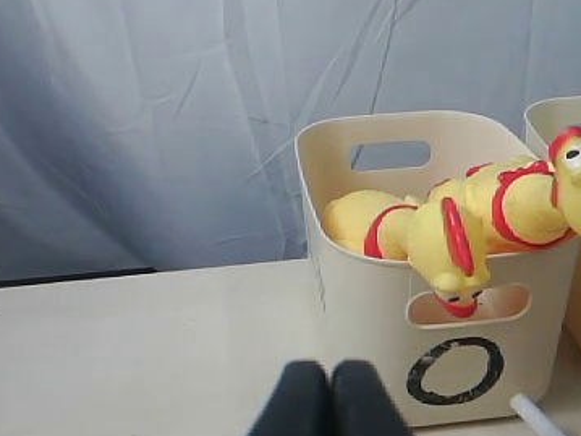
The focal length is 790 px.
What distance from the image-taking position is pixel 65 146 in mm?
915

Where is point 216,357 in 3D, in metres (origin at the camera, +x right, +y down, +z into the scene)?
(-0.059, 0.110, 0.635)

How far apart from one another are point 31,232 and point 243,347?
1.620ft

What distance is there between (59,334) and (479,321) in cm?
35.4

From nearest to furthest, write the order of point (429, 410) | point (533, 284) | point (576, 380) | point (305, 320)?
point (533, 284) → point (429, 410) → point (576, 380) → point (305, 320)

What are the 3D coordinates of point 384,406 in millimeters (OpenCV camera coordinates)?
(12, 24, 100)

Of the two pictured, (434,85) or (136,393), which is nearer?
(136,393)

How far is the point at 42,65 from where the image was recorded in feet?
2.750

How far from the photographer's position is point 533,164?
47.1cm

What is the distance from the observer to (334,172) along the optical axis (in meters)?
0.698

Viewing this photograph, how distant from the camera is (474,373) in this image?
0.527 metres

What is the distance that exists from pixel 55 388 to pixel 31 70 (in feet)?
1.245

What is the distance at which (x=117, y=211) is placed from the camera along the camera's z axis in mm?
969

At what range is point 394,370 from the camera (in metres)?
0.520

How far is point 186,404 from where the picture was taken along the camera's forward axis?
587mm

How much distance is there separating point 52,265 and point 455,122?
24.07 inches

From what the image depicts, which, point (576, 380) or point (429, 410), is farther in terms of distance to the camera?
point (576, 380)

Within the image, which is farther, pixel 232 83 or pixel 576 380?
pixel 232 83

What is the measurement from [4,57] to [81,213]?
0.232 meters

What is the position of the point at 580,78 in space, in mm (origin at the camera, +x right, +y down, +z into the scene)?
(313, -150, 848)

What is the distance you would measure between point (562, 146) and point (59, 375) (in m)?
0.437

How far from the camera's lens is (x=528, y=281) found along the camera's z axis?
48.9 cm

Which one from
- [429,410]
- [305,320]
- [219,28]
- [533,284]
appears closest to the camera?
[533,284]
